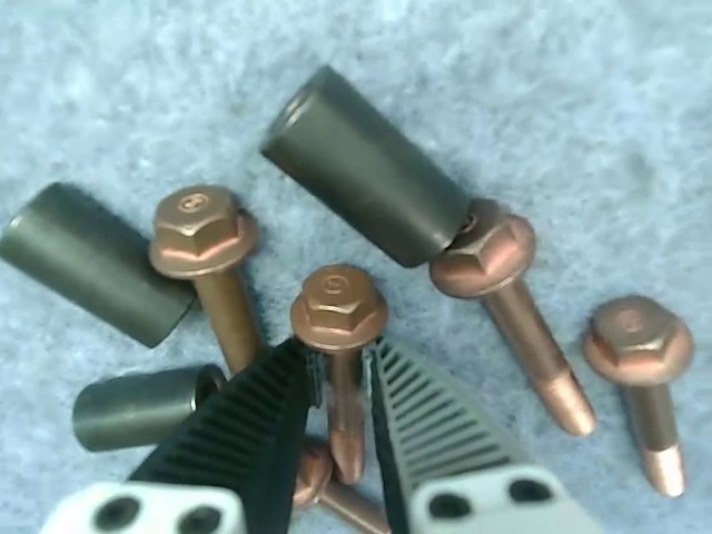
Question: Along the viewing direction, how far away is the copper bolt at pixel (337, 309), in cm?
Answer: 9.9

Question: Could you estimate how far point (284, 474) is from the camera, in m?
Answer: 0.095

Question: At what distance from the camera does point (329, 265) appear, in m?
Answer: 0.114

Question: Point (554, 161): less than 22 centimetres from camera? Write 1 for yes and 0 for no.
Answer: 1

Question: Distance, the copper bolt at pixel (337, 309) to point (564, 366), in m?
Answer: 0.057

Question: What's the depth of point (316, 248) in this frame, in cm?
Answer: 11.2

